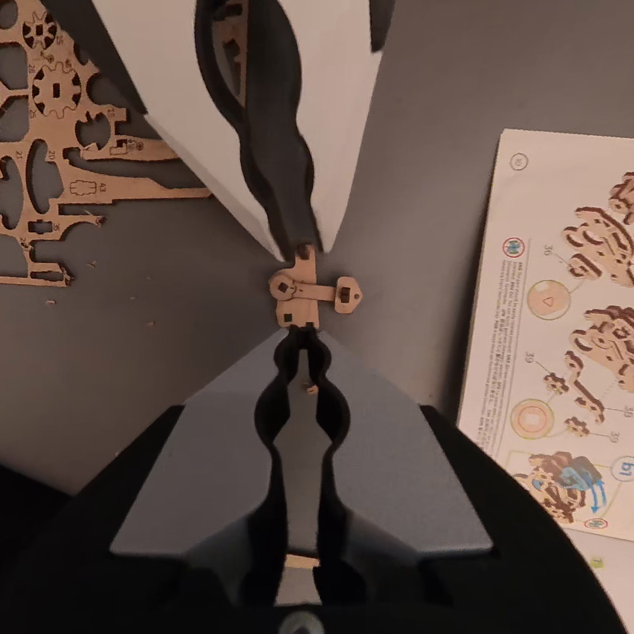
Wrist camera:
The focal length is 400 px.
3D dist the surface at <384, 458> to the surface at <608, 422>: 11.2 centimeters
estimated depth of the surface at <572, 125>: 16.1 centimeters
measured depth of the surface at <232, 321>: 17.5 centimeters
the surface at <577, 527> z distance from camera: 15.2 centimeters
